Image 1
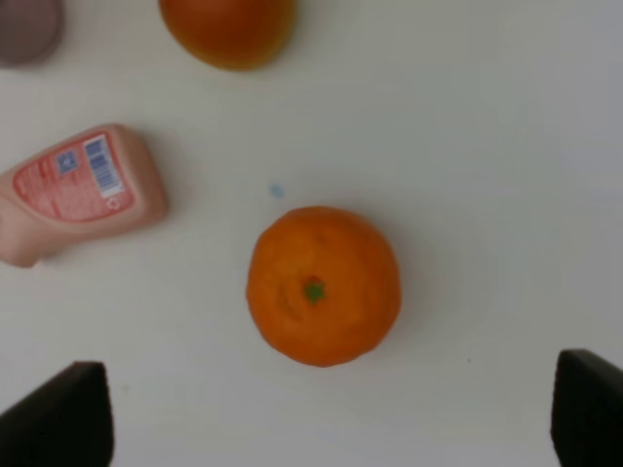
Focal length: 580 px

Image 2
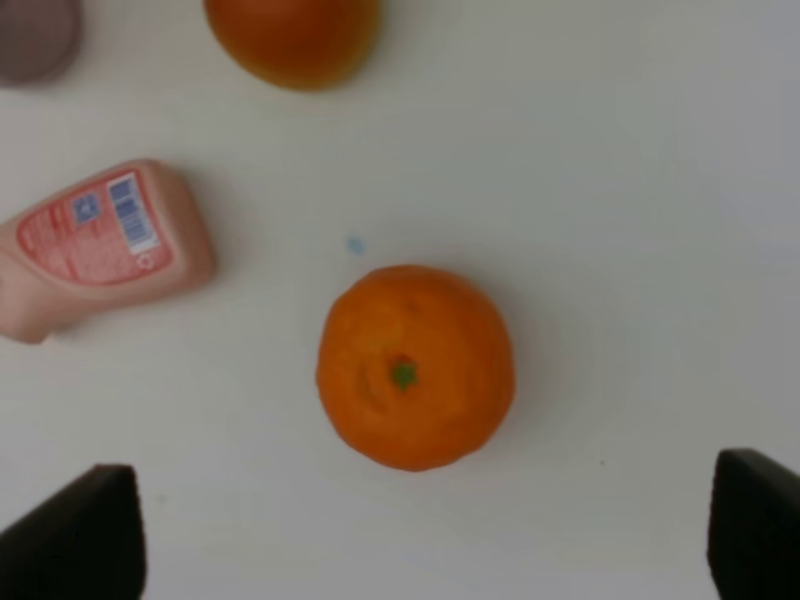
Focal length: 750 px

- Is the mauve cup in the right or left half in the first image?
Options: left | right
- left
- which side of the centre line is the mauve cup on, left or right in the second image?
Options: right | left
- left
